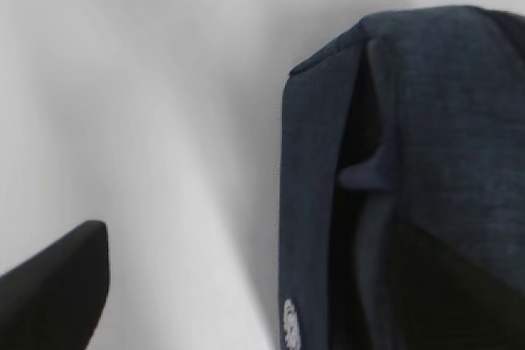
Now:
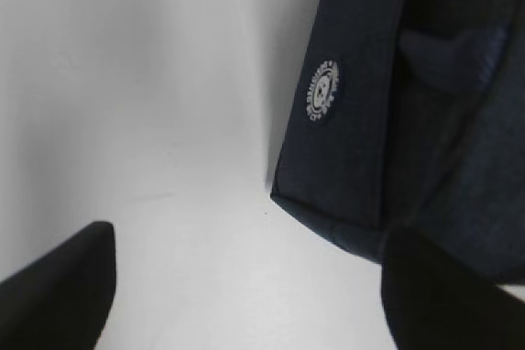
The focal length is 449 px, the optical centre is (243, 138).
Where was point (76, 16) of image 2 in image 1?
hidden
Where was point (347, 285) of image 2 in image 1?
out of view
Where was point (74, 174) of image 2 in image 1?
out of view
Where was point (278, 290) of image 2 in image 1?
out of view
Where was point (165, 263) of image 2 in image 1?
out of view
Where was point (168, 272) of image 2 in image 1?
out of view
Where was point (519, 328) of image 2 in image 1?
on the gripper
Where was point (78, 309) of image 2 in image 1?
on the gripper
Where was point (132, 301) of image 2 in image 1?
out of view
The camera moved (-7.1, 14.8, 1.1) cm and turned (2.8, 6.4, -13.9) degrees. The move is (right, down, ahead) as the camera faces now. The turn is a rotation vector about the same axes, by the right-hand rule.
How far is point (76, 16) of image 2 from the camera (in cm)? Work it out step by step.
Match in image 1: hidden, so can't triangulate
Depth by eye ≈ 32.3 cm
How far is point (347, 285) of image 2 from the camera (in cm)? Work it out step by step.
Match in image 1: out of view, so can't triangulate
Depth by eye ≈ 33.3 cm
